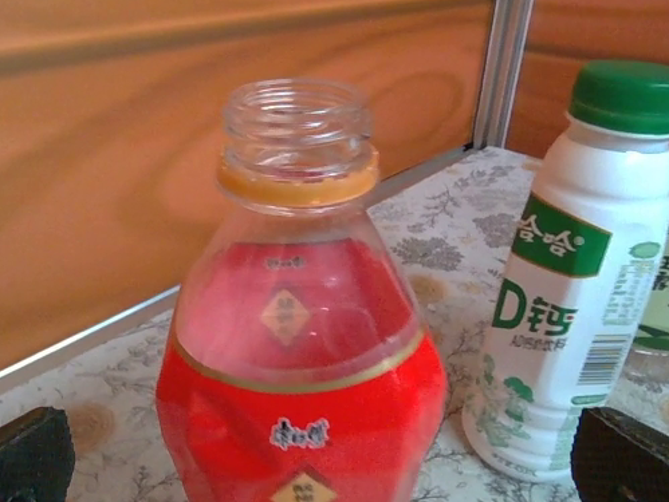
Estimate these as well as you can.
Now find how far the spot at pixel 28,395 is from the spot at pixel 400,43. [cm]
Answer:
Just about 48.6 cm.
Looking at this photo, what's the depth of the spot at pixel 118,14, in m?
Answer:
0.335 m, roughly.
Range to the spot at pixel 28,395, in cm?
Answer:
It's roughly 31.0 cm from the lens.
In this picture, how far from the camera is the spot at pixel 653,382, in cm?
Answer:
Its depth is about 34.0 cm.
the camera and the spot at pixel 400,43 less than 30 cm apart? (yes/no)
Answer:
No
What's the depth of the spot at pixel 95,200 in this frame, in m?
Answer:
It's roughly 0.368 m from the lens.
